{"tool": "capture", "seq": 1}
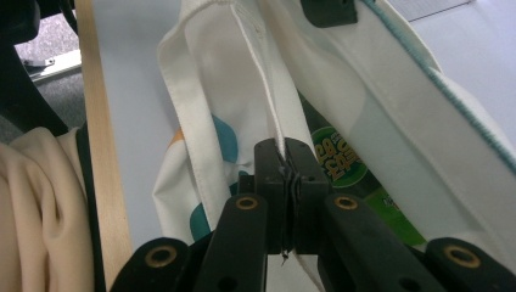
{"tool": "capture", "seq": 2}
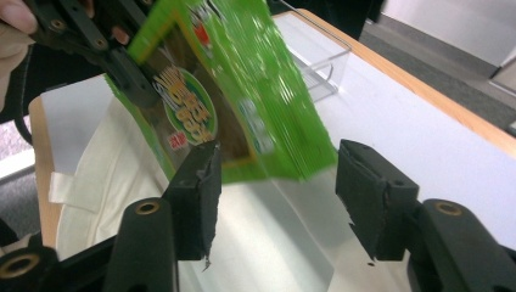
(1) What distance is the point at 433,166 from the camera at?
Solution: 32.9 centimeters.
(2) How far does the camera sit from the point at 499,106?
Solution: That's 128.5 centimeters.
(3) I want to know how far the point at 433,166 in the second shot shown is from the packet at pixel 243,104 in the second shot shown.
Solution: Somewhere around 30.1 centimeters.
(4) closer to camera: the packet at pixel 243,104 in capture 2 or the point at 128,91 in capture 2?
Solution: The packet at pixel 243,104 in capture 2 is closer to the camera.
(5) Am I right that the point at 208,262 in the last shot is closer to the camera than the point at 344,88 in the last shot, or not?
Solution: yes
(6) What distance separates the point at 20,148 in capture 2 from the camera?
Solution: Approximately 115.4 centimeters.
